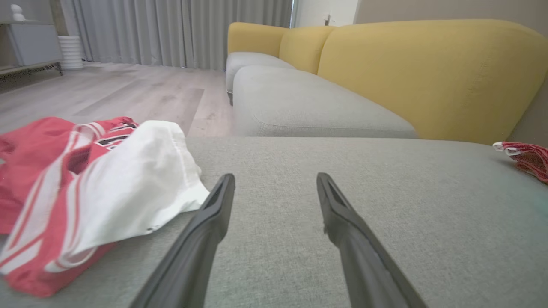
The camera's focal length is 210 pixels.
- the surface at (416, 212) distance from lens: 8.6in
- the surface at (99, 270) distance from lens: 5.4in
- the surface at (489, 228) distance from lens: 8.2in
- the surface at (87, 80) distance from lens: 77.6in
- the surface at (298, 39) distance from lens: 74.6in
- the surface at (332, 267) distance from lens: 6.2in
